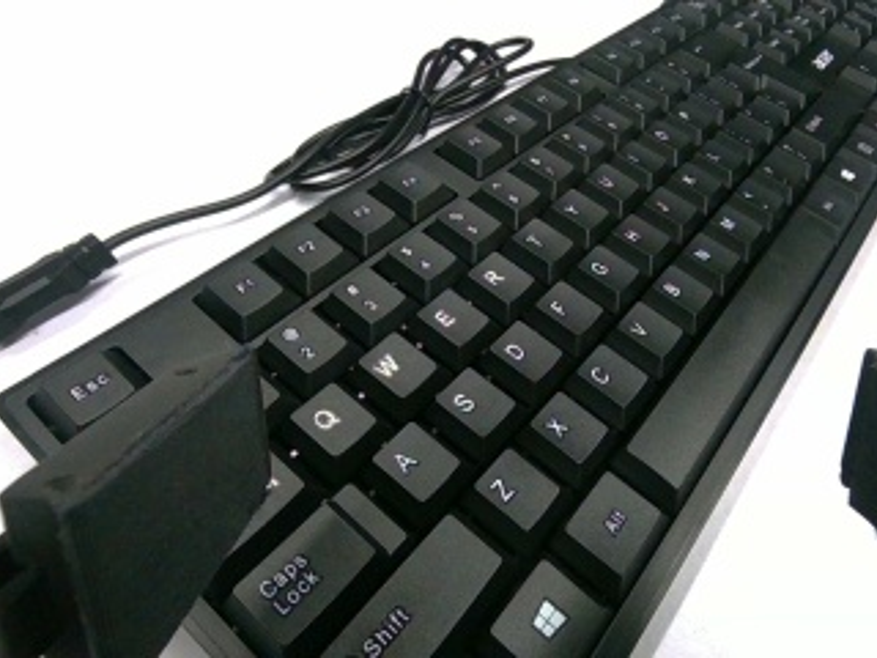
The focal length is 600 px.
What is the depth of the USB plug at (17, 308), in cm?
14.4
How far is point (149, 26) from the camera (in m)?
0.249
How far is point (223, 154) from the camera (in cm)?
20.3
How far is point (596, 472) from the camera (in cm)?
13.4
